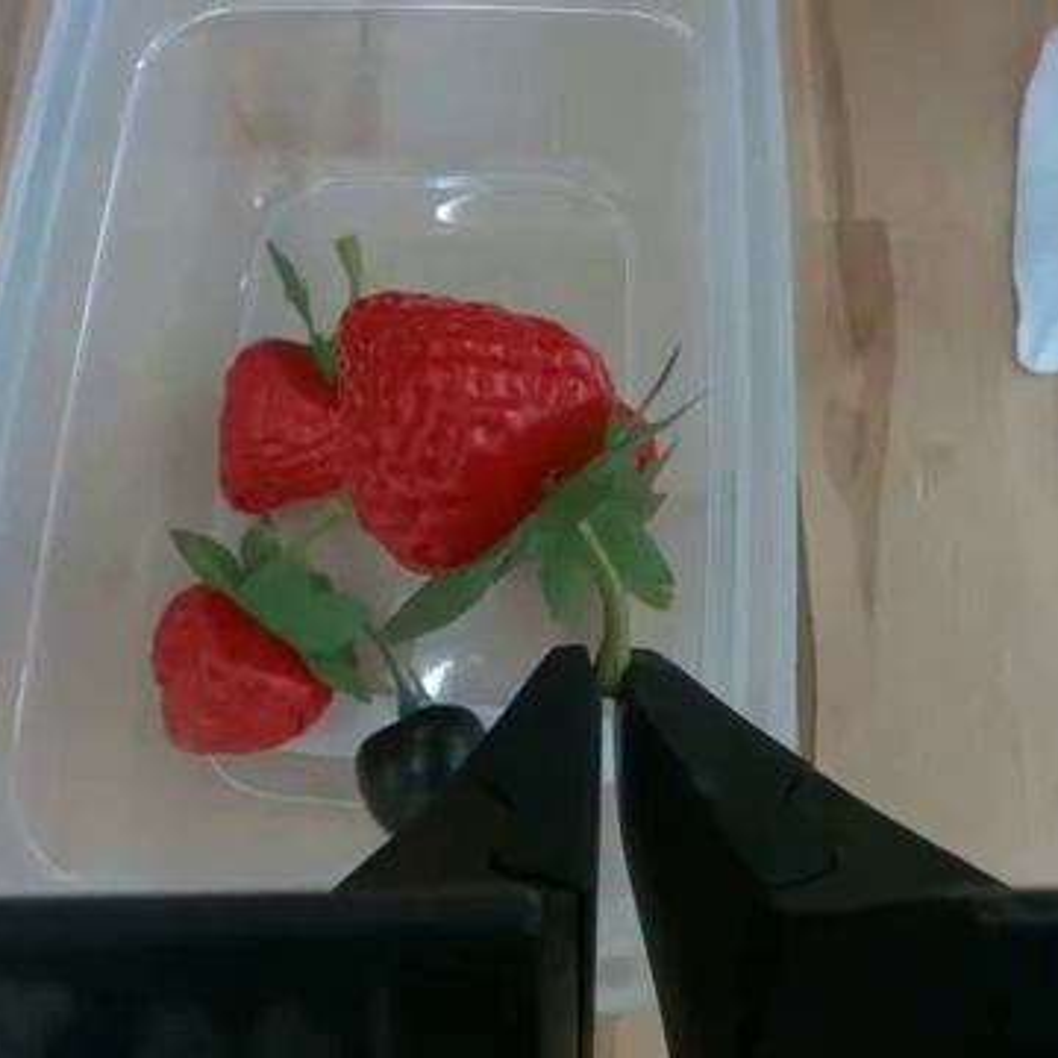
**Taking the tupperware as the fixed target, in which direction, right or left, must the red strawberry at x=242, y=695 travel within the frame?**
Right

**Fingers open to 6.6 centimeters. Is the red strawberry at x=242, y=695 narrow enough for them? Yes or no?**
Yes

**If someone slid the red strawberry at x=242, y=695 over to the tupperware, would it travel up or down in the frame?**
Up

